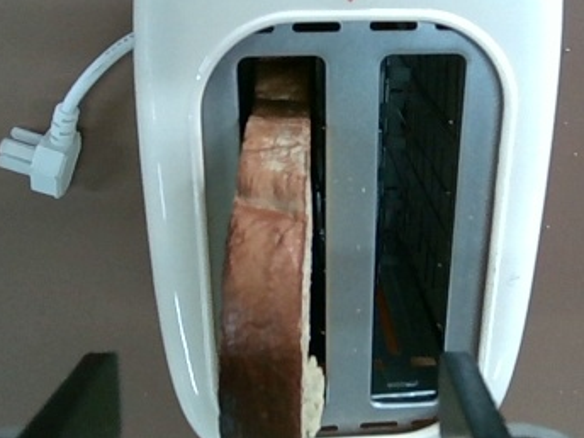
[request] what in-plane offset gets the end effector aligned with the bread slice near (269, 374) in the wrist cam view
Round it.
[reply] Left 0 cm; up 1 cm.
